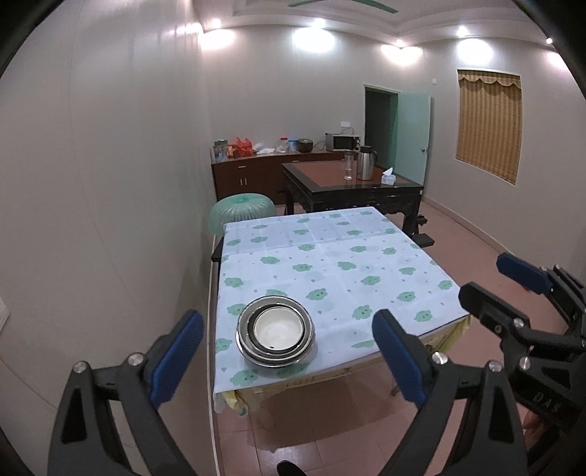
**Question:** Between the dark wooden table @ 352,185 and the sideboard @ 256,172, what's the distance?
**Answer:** 1.9 meters

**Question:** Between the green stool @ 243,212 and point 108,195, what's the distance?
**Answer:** 1.2 meters

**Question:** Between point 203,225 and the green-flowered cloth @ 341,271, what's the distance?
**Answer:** 1.4 meters

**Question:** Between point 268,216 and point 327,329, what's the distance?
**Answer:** 1.3 meters

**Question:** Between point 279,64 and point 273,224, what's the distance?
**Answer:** 3.1 meters

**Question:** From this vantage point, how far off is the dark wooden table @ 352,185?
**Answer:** 1.5 meters

